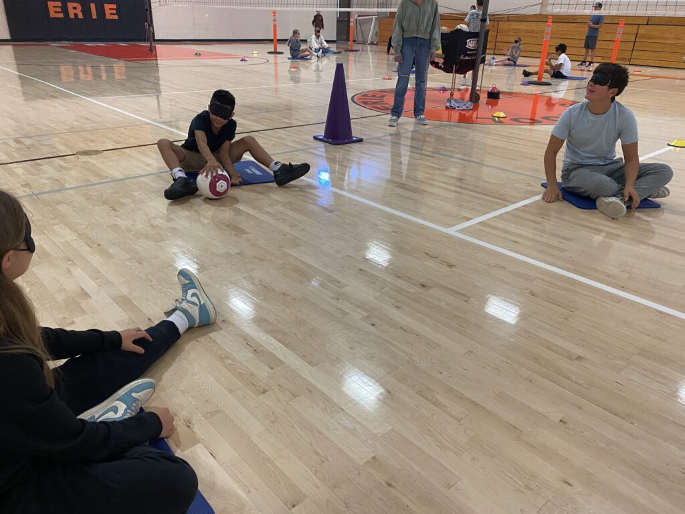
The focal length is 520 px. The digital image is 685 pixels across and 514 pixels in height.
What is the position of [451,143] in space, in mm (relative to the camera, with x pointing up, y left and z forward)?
(1258, -1206, 5762)

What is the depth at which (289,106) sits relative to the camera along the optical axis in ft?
24.9

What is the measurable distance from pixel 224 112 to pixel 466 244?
194 cm

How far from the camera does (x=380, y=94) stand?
9.02 m

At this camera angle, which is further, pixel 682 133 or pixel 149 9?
pixel 149 9

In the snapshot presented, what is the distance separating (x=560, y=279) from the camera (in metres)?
2.83

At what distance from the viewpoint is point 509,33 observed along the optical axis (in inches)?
701

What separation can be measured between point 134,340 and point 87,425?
730 mm

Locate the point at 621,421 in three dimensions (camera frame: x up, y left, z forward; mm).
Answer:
(-583, -989, 1843)

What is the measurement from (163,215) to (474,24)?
7.41m

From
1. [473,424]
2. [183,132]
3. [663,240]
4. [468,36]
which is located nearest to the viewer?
[473,424]

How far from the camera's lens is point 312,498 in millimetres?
1513

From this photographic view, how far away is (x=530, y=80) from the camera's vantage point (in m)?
11.2

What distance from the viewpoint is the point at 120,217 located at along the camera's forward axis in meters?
3.43

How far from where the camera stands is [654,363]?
2.16 meters

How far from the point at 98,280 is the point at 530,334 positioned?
83.6 inches

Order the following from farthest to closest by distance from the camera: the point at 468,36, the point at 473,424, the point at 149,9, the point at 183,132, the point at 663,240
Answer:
1. the point at 149,9
2. the point at 468,36
3. the point at 183,132
4. the point at 663,240
5. the point at 473,424

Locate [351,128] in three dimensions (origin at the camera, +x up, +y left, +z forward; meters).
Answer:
(1.45, -0.10, 5.87)

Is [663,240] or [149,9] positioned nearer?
[663,240]

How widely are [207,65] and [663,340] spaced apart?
12.0 m

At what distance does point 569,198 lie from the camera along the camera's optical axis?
403cm

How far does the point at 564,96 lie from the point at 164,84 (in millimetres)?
7146

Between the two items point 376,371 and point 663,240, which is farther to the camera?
point 663,240
